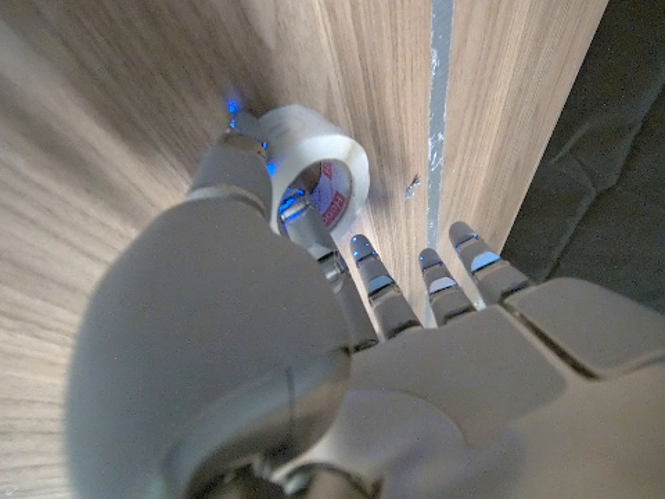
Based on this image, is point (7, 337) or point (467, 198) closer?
point (7, 337)

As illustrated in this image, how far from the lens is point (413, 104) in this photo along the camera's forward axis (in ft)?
0.648

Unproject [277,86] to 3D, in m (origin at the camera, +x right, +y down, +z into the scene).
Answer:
(-0.022, -0.064, 0.137)

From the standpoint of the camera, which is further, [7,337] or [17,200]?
[7,337]

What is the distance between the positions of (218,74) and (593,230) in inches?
24.14

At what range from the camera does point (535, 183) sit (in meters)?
0.520

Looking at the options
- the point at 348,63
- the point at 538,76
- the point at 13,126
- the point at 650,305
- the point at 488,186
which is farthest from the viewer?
the point at 650,305

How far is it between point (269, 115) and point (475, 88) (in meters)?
0.179

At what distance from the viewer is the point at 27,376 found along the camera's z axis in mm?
143

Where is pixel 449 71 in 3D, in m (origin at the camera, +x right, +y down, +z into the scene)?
(0.079, -0.109, 0.201)

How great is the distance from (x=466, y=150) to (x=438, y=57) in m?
0.113

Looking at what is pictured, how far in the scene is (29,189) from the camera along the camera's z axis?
0.355 feet

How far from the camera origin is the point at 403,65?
173 mm

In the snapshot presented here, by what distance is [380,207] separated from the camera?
0.789 feet

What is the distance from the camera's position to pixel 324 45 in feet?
0.456

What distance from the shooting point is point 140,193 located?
5.04 inches

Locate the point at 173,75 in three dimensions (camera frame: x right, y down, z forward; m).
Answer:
(-0.053, -0.054, 0.113)

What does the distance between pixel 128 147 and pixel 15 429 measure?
0.132 metres

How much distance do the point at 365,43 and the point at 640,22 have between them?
14.04 inches

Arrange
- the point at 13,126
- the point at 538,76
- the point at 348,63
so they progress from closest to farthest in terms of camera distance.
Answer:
the point at 13,126, the point at 348,63, the point at 538,76

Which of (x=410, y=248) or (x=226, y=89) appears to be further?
(x=410, y=248)

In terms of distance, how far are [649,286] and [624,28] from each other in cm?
39.0

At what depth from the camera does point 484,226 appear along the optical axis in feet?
1.535
